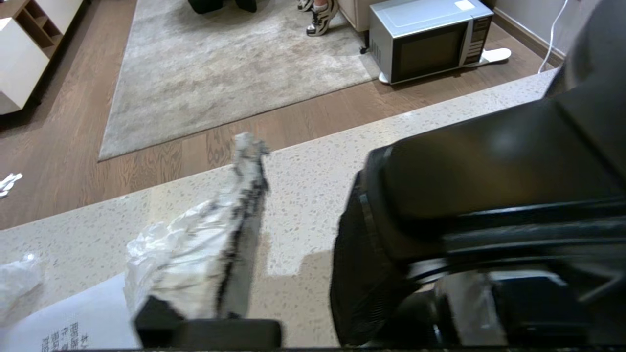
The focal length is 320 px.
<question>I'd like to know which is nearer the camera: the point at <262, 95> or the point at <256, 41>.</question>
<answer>point at <262, 95></answer>
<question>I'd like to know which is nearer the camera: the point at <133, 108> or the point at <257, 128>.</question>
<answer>point at <257, 128></answer>
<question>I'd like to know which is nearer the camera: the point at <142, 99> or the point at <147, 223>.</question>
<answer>point at <147, 223></answer>
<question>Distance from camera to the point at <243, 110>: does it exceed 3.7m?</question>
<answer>No.</answer>
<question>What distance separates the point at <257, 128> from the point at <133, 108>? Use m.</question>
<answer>0.88</answer>
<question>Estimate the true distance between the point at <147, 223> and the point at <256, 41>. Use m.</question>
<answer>2.22</answer>
